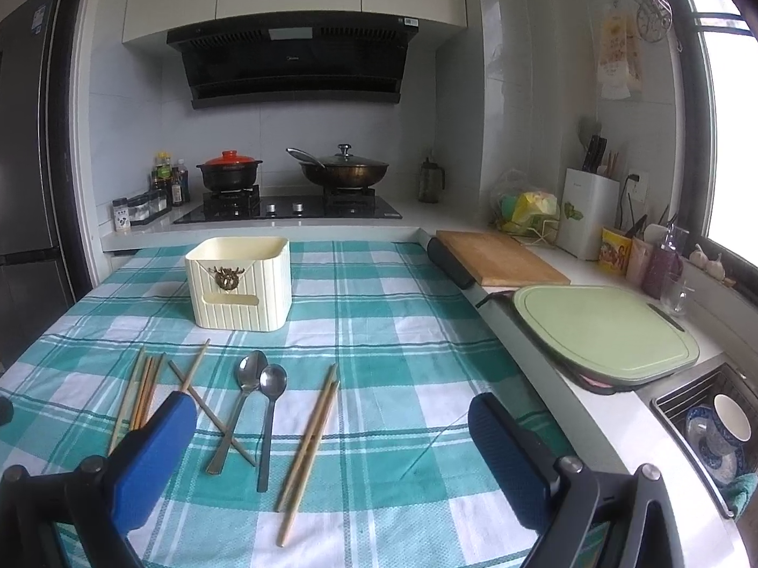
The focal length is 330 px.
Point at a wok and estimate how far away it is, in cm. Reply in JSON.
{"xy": [346, 170], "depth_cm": 103.5}
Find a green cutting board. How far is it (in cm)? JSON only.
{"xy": [603, 330], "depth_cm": 38.3}
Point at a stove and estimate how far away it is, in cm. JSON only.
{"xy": [245, 204], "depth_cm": 112.9}
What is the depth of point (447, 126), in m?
1.175
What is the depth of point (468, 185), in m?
1.046
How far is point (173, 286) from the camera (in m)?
0.697
